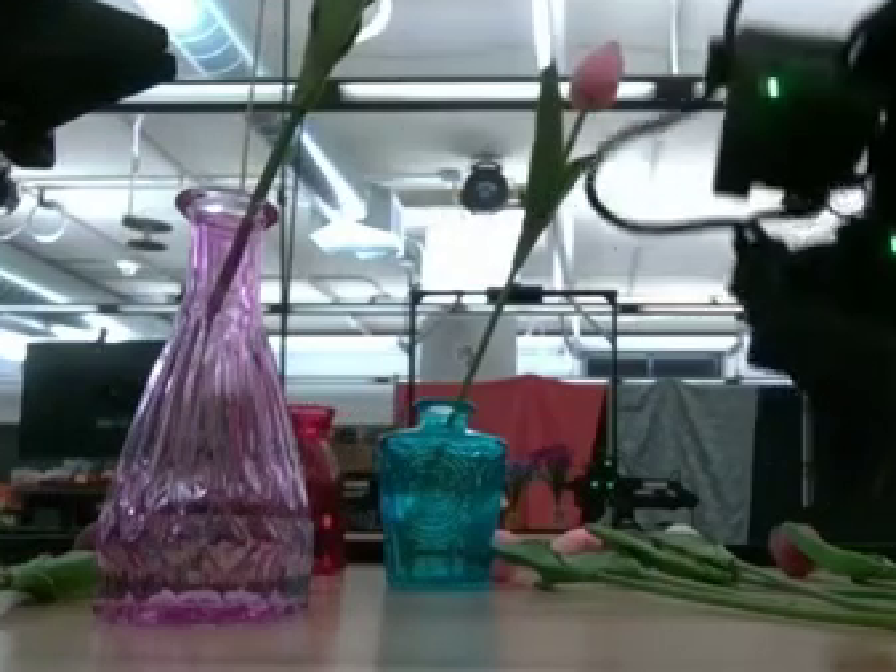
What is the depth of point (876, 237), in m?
0.400
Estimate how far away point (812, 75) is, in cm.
38.5
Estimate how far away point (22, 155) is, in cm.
46.6
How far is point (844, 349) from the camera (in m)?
0.345
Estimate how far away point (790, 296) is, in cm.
42.8
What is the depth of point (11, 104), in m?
0.428
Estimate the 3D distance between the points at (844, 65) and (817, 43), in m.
0.022
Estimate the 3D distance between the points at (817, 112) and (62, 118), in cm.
36.9
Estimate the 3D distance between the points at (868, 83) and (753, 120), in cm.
5.2
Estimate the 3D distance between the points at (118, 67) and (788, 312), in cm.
35.0
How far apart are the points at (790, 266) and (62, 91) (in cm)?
36.8
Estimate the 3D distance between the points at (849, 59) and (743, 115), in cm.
6.3
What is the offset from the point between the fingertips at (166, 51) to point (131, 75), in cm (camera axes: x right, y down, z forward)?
-2.1, 0.8, 0.8
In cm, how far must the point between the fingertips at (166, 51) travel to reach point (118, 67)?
2.9
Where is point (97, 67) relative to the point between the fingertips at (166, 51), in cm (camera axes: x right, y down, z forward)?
-3.7, 0.5, 0.6
